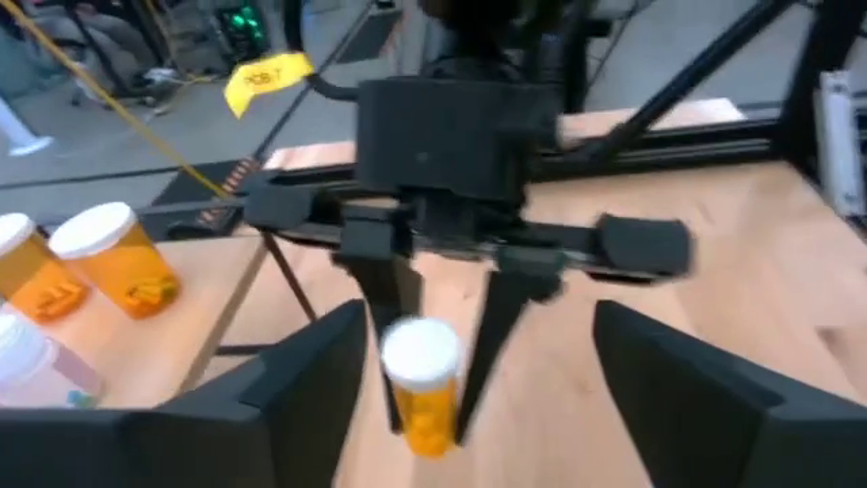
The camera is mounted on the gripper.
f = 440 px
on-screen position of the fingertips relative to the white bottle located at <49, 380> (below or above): above
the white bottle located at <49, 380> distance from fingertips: 24.0 cm
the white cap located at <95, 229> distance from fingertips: 25.9 cm
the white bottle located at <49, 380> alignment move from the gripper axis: left 20.8 cm and down 8.3 cm
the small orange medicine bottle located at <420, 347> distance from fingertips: 4.6 cm
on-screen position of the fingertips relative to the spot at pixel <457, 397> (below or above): above
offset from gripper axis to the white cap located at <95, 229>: left 21.2 cm and down 2.2 cm
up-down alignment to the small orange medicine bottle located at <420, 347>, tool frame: down 2.8 cm
